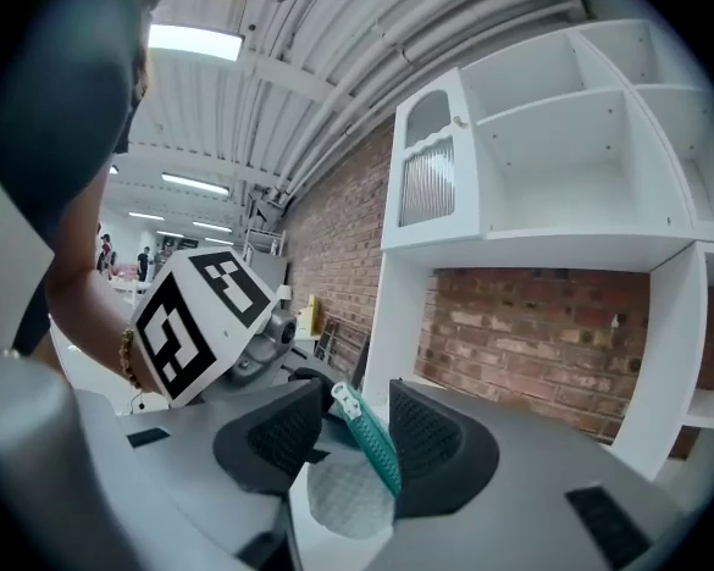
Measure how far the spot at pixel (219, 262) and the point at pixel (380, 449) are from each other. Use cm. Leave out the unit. 17.4
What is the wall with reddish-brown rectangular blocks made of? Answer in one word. Brick
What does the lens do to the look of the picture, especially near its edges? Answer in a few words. Fisheye distortion with dark corners
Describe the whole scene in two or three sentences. A gripper with black textured fingertips is in the foreground, with a slim teal item between its fingers. A white shelving unit stands against a brick wall on the right, while a person's arm is close to the camera on the left beside a white block with black-and-white markers. Behind them is a large room with a white ceiling, exposed pipes and long bright lights.
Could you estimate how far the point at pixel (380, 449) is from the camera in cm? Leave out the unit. 10.7
